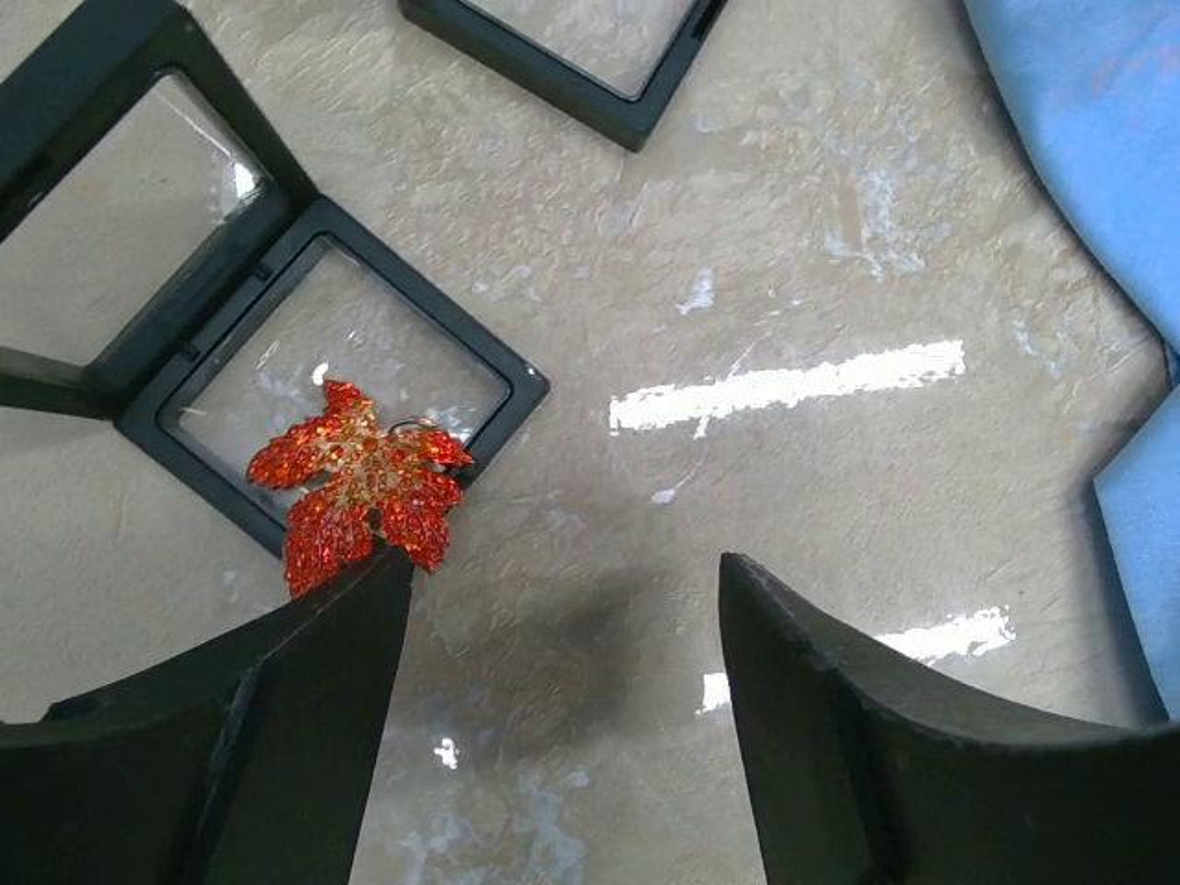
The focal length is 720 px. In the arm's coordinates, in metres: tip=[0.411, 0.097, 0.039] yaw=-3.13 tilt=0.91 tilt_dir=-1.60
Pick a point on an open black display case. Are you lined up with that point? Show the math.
Open black display case: at (436, 308)
Going straight down, the gripper lands at: (560, 557)
Offset right in the image: about -0.029 m
Offset up in the image: about 0.056 m
Image right, in the arm's axes = (cos(yaw), sin(yaw)) = (cos(-3.13), sin(-3.13)) = (-1.000, -0.012)
Image up, in the arm's axes = (-sin(yaw), cos(yaw)) = (0.012, -1.000)
Move = offset right * image right + offset up * image up = -0.029 * (-1.000, -0.012) + 0.056 * (0.012, -1.000) = (0.030, -0.056) m
Target = tip + move = (0.411, 0.097) + (0.030, -0.056) = (0.441, 0.041) m
Distance to move = sqrt(0.030^2 + (-0.056)^2) = 0.064 m
Lined up (within 0.02 m)? 0.064 >= 0.02, so no
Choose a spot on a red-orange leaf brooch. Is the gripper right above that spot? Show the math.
Red-orange leaf brooch: at (360, 485)
Going straight down, the gripper lands at: (560, 557)
Offset right in the image: about -0.043 m
Offset up in the image: about 0.016 m
Image right, in the arm's axes = (cos(yaw), sin(yaw)) = (cos(-3.13), sin(-3.13)) = (-1.000, -0.012)
Image up, in the arm's axes = (-sin(yaw), cos(yaw)) = (0.012, -1.000)
Move = offset right * image right + offset up * image up = -0.043 * (-1.000, -0.012) + 0.016 * (0.012, -1.000) = (0.043, -0.015) m
Target = tip + move = (0.411, 0.097) + (0.043, -0.015) = (0.454, 0.082) m
Distance to move = sqrt(0.043^2 + (-0.015)^2) = 0.046 m
Lined up (within 0.02 m)? 0.046 >= 0.02, so no
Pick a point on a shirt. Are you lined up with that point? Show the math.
Shirt: at (1107, 222)
Going straight down, the gripper lands at: (560, 557)
Offset right in the image: about 0.140 m
Offset up in the image: about 0.084 m
Image right, in the arm's axes = (cos(yaw), sin(yaw)) = (cos(-3.13), sin(-3.13)) = (-1.000, -0.012)
Image up, in the arm's axes = (-sin(yaw), cos(yaw)) = (0.012, -1.000)
Move = offset right * image right + offset up * image up = 0.140 * (-1.000, -0.012) + 0.084 * (0.012, -1.000) = (-0.139, -0.086) m
Target = tip + move = (0.411, 0.097) + (-0.139, -0.086) = (0.272, 0.011) m
Distance to move = sqrt((-0.139)^2 + (-0.086)^2) = 0.163 m
Lined up (within 0.02 m)? 0.163 >= 0.02, so no
